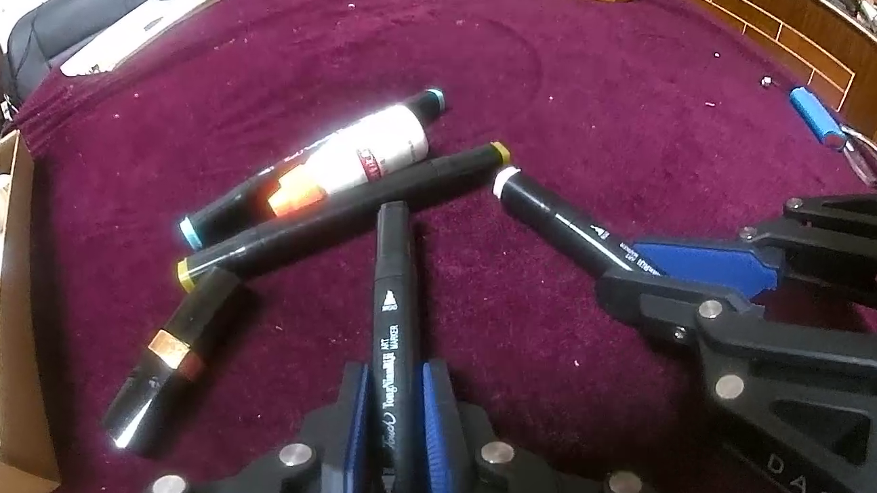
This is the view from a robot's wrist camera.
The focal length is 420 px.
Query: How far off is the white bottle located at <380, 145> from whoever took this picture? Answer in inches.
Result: 6.5 inches
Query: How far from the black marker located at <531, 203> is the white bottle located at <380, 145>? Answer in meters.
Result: 0.064 meters
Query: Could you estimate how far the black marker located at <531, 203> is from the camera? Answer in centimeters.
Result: 15.0 centimeters
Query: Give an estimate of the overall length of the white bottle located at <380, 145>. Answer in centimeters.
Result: 6.6 centimeters
